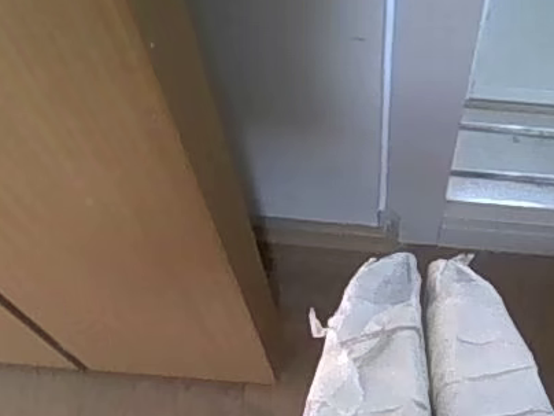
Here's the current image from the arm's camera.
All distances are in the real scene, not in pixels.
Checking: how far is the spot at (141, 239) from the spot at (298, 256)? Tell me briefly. Roughly 30.5 cm.
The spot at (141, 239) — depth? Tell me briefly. Around 43.4 cm.
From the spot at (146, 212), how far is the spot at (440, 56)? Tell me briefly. ~19.5 cm
